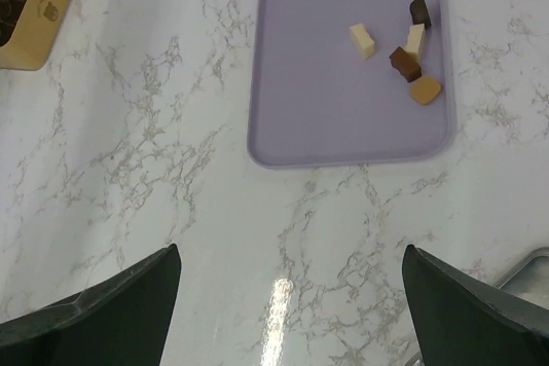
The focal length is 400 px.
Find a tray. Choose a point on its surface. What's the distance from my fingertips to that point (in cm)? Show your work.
Where the fingertips would meet: at (289, 257), depth ~ 14.9 cm
Tray: at (327, 107), depth ~ 45.6 cm
Ahead = object depth - fingertip depth = 45.6 - 14.9 = 30.7 cm
Right of the fingertips ~ 4.0 cm
Down from the fingertips ~ -12.8 cm
Total distance = sqrt(ahead**2 + right**2 + down**2) = sqrt(30.7**2 + 4.0**2 + (-12.8)**2) = 33.5 cm
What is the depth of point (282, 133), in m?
0.465
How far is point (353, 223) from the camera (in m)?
0.415
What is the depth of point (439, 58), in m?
0.431
